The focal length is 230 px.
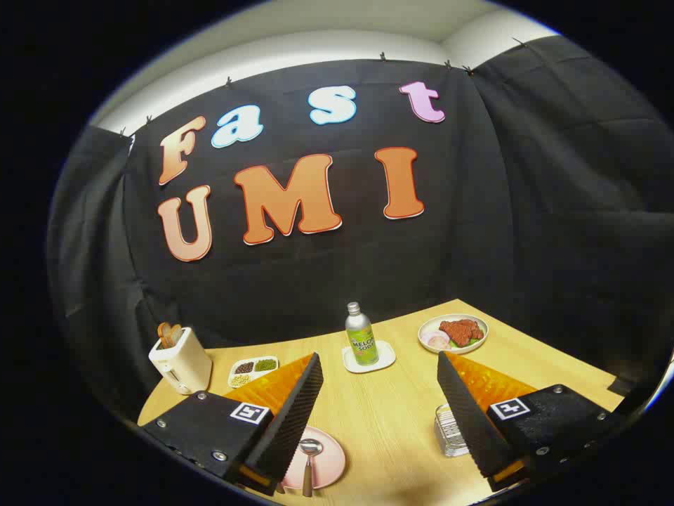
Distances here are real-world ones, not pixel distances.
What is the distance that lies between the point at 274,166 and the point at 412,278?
2.352 feet

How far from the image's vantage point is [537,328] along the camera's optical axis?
0.67m

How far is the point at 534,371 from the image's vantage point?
0.28 m

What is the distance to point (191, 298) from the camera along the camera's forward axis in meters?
0.84

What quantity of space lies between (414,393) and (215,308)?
82.4 cm

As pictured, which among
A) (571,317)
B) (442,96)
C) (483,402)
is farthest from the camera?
(442,96)

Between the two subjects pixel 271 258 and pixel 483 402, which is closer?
pixel 483 402

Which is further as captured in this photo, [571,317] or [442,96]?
[442,96]

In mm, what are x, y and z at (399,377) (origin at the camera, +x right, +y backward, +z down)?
(130, -441, 329)

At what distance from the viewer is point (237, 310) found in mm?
847

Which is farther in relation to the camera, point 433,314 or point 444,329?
point 433,314

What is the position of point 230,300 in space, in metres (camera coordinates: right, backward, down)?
(-0.437, -0.843, 0.209)

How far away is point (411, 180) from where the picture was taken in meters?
0.81

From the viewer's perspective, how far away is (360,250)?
827mm

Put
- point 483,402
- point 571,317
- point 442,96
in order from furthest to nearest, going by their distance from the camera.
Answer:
point 442,96 → point 571,317 → point 483,402

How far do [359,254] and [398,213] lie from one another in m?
0.23

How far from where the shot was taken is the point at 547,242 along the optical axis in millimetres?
618

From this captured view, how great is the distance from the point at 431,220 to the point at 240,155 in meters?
0.81

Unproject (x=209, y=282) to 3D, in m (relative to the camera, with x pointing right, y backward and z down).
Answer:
(-0.529, -0.835, 0.126)

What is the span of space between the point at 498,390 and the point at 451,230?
87.7cm

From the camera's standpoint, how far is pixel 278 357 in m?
0.65

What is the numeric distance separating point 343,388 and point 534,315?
88.0cm

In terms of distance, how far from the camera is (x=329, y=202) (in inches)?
31.70
